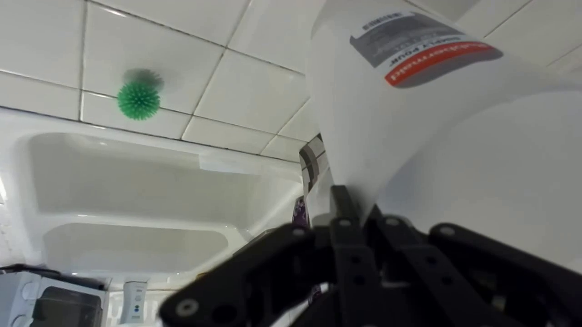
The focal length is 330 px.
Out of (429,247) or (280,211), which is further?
(280,211)

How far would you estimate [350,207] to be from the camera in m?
0.138

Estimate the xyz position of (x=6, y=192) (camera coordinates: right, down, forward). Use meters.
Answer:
(-0.433, 0.044, 0.505)

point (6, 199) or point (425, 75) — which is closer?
point (425, 75)

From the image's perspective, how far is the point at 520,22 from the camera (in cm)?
31.3

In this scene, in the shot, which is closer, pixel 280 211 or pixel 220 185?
pixel 280 211

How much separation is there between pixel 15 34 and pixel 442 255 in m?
0.347

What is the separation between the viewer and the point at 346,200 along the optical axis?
0.480 feet

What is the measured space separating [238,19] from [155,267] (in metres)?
0.849

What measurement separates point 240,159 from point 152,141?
0.372 feet

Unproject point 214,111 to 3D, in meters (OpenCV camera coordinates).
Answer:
(-0.089, -0.061, 0.383)

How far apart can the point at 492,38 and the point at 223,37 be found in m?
0.261

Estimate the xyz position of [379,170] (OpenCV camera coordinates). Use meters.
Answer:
(0.037, 0.003, 0.141)

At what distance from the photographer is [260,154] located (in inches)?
18.76

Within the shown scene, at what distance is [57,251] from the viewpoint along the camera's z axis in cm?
80.0

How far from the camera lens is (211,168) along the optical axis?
0.464m

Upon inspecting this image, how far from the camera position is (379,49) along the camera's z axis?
0.166m

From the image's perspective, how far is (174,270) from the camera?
95.7cm

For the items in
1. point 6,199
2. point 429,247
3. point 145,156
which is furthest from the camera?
point 145,156

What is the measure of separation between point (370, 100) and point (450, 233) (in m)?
0.070

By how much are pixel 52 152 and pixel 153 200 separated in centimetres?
24.1

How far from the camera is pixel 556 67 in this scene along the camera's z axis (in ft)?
1.238

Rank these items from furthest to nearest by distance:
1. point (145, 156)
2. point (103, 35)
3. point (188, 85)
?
1. point (145, 156)
2. point (188, 85)
3. point (103, 35)
